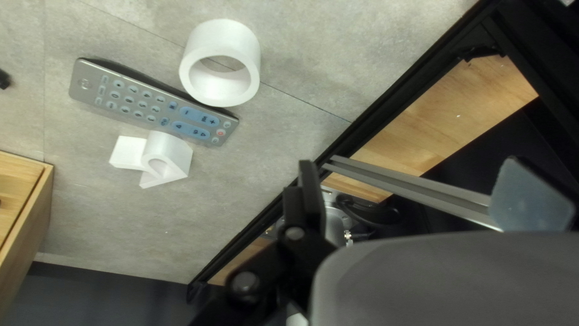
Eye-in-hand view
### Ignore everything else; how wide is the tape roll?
6.3 centimeters

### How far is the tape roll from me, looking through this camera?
24.7 centimeters

